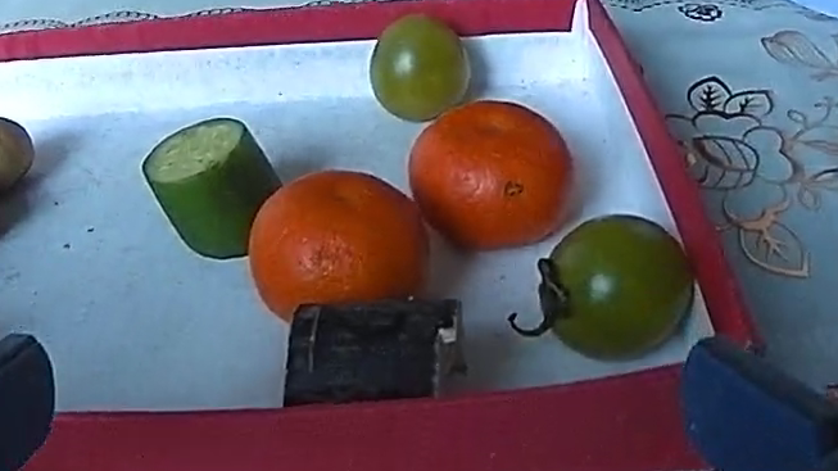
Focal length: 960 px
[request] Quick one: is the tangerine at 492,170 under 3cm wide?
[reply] no
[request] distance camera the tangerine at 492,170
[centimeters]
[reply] Close to 24.7cm.
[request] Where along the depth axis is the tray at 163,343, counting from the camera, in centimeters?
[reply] Roughly 23.7cm.
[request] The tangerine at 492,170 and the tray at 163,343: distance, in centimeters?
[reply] approx 9.6cm
